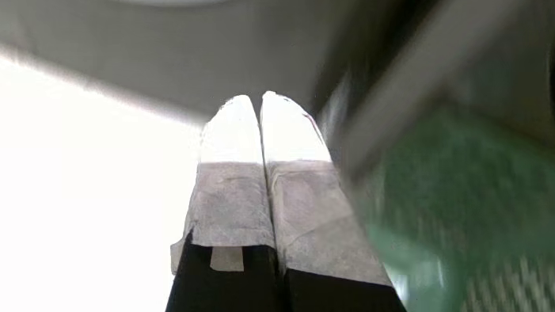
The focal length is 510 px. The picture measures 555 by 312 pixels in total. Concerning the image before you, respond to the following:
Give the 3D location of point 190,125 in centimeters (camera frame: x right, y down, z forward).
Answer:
(-13.8, -4.8, 79.5)

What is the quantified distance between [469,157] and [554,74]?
0.496 feet

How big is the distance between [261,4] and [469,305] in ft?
1.736

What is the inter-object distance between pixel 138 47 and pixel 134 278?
34.0 cm

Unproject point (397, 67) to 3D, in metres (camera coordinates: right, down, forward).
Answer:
(0.122, -0.093, 0.550)

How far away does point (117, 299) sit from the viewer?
72.6cm

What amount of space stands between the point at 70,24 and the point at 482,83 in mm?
467

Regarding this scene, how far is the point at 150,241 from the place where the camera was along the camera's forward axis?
0.766m

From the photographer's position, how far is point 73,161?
78.8 cm

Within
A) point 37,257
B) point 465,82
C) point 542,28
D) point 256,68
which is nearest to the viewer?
point 542,28

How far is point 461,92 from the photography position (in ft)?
1.677

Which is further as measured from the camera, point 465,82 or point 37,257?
point 37,257

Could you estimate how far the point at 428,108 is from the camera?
549 mm

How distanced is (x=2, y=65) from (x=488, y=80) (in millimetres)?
739

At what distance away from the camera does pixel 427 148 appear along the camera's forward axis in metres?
0.593

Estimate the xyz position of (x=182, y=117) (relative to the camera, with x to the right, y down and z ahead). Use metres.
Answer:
(-0.146, -0.059, 0.769)

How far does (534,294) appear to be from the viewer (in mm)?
652

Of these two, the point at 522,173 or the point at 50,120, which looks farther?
the point at 50,120

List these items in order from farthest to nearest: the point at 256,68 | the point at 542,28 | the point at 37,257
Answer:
the point at 37,257, the point at 256,68, the point at 542,28

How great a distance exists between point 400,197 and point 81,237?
457mm

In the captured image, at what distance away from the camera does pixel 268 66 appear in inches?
23.46

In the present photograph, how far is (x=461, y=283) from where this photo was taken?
78.7cm
